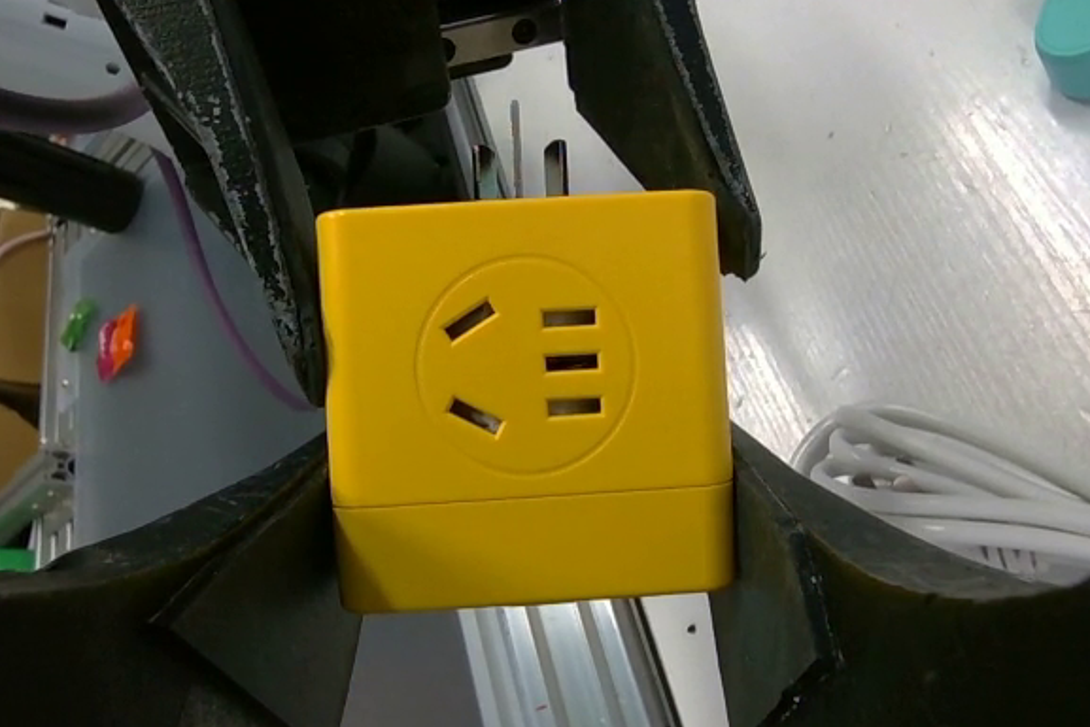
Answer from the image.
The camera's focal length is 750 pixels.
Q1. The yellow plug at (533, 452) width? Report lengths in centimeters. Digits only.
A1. 5.7

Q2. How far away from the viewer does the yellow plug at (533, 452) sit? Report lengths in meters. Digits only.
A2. 0.105

